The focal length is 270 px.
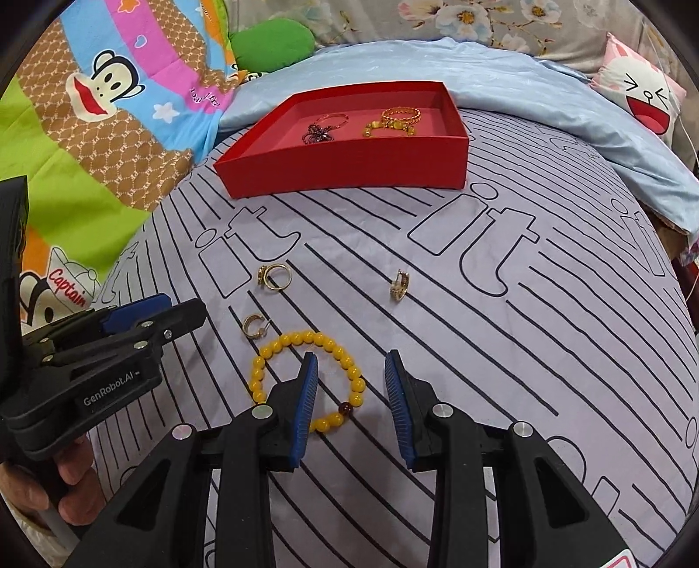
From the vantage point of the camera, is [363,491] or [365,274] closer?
[363,491]

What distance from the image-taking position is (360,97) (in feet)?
1.099

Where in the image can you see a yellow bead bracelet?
(345,363)

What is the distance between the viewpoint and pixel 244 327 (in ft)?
0.551

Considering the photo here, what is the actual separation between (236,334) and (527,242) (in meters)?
0.216

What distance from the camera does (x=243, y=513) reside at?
3.9cm

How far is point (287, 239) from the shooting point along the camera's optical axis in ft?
0.680

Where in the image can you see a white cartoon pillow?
(647,98)

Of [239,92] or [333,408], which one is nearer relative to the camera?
[333,408]

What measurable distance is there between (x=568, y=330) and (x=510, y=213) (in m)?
0.106

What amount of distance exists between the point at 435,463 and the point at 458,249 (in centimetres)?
14.3

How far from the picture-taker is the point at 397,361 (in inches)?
4.35

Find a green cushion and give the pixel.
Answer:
[273, 44]

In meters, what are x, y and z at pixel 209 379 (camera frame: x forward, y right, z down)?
(0.153, -0.092, 0.055)

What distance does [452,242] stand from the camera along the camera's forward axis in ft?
0.580

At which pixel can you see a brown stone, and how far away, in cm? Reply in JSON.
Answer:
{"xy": [274, 275], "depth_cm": 19.0}

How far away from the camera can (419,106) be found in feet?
1.080

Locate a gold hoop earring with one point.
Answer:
(254,327)

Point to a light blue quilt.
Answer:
[546, 92]

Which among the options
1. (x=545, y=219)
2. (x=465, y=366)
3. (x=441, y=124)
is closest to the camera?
(x=465, y=366)

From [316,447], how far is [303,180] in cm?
21.4

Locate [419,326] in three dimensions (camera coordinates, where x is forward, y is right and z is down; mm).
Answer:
(149, 39, 18)

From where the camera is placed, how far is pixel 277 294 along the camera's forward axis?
180 mm
